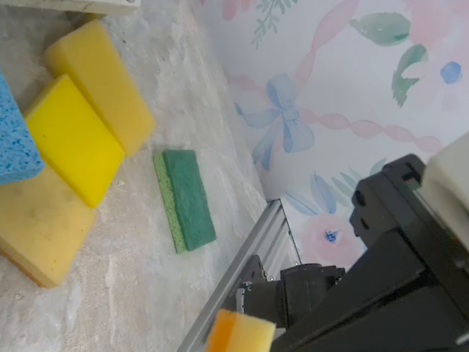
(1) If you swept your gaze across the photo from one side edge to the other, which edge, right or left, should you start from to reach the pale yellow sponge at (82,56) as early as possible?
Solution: left
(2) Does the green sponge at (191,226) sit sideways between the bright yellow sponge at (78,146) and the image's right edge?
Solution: yes
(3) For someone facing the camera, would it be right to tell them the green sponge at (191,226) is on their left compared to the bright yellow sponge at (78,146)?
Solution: yes
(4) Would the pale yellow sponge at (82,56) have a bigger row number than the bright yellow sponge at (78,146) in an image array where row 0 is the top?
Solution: no
